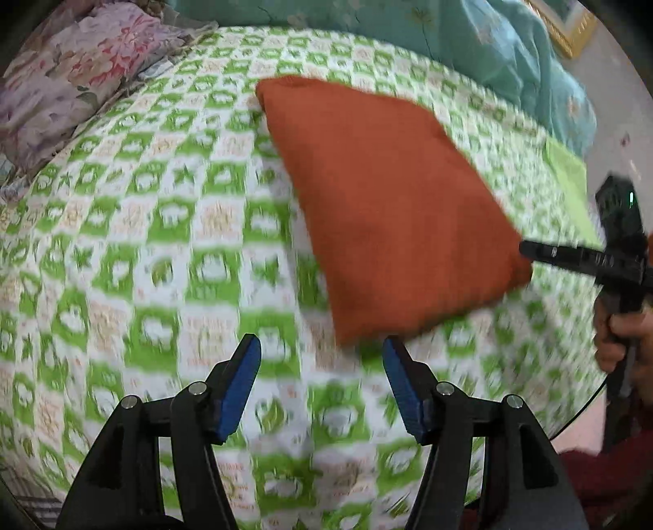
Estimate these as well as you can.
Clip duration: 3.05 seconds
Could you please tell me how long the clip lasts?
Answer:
The clip lasts 3.05 seconds.
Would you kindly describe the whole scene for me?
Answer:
The photo looks down on a bed covered with a checked, patterned sheet, with a plain rust-orange item that looks like a cushion lying on it. Floral fabric is at the upper left and teal fabric is along the top. Two black gripper jaws with blue inner pads reach in from the bottom, and a person's hand holds a black device at the right.
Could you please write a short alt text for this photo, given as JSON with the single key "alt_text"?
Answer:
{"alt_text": "A rust-orange cushion-like item on a green and white patterned bedsheet, with black gripper jaws in the foreground and a hand holding a black device at the right."}
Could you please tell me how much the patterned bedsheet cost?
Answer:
I'm sorry, but the photo doesn't show what the bedsheet cost, so I can't tell.
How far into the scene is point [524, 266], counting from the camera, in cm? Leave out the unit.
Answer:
22.1
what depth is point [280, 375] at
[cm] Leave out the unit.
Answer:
14.7
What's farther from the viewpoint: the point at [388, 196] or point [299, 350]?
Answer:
point at [388, 196]
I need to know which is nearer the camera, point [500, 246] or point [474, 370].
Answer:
point [474, 370]
